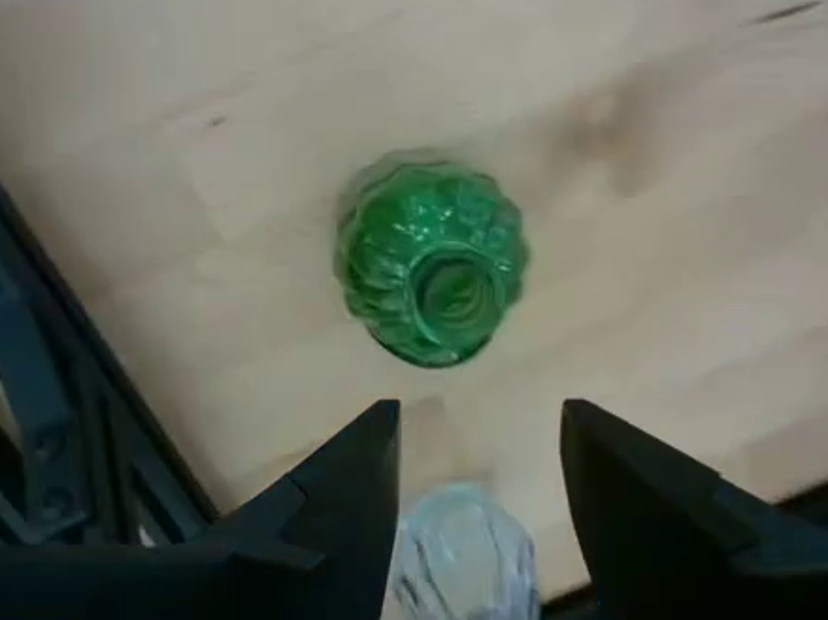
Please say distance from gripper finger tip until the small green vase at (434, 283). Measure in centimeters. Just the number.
7.7
